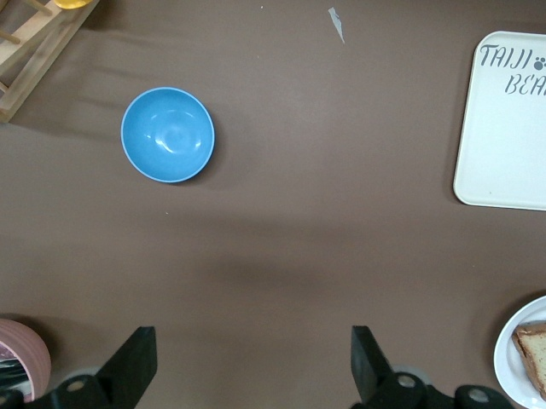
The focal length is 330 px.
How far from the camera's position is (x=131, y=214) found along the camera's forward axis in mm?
542

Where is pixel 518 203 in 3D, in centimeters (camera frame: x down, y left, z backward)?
(-0.8, -39.9, -53.9)

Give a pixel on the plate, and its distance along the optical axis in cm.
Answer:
(512, 359), 56.6 cm

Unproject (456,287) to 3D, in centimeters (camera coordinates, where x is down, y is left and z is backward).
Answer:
(13.6, -31.0, -56.2)

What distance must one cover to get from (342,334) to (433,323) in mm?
160

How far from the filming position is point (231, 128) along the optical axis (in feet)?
1.711

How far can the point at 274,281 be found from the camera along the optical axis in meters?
0.560

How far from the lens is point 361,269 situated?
0.557 meters

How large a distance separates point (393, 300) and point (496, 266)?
0.598ft

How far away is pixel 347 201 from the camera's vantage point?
0.540 meters

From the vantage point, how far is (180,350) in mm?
579

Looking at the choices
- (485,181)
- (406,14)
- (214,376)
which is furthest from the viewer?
(214,376)

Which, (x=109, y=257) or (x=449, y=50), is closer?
(x=449, y=50)

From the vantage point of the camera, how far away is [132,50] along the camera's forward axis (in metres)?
0.503

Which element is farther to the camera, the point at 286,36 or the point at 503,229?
the point at 503,229

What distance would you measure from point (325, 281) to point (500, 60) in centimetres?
44.1

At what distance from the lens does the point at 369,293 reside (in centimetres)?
56.3

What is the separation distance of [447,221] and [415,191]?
0.076m
